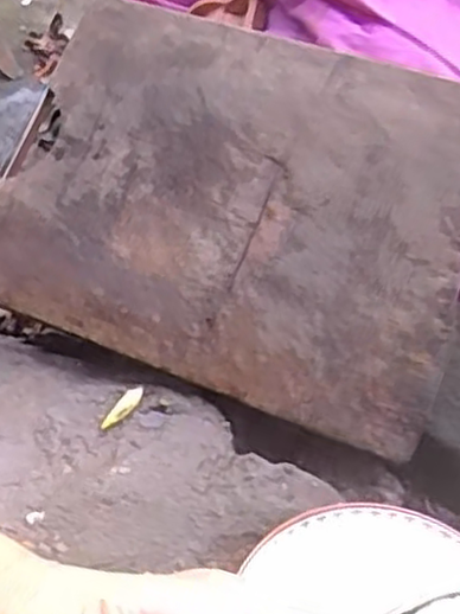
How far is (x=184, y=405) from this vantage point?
2.167 feet

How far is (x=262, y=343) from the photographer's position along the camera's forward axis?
0.660m

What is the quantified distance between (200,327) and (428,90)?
10.30 inches

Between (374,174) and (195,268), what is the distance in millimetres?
158

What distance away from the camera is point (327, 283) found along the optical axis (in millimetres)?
665

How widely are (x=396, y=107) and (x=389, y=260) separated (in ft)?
0.424

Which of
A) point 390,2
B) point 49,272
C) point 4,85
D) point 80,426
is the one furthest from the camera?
point 4,85

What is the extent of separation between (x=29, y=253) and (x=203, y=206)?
15.2 centimetres

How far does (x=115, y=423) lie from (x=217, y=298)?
0.125 metres

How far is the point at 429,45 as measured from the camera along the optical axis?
2.707 ft

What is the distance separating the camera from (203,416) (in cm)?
65.6

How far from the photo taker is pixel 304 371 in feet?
2.134

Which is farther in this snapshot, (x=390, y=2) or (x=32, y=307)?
(x=390, y=2)

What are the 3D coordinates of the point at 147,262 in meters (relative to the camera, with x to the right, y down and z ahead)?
(-0.067, -0.036, 0.702)

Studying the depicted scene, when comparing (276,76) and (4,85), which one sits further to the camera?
(4,85)

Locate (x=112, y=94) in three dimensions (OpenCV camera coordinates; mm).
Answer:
(-103, -186, 756)

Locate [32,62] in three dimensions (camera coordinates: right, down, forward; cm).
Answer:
(-30.8, -38.3, 134.5)

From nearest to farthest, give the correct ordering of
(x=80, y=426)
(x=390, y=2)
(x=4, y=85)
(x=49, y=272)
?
(x=80, y=426) → (x=49, y=272) → (x=390, y=2) → (x=4, y=85)

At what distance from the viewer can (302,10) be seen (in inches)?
35.49

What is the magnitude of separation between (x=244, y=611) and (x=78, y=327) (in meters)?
0.489

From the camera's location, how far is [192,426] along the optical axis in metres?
0.649

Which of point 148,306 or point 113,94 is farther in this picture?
point 113,94

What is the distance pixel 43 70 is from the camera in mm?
1329
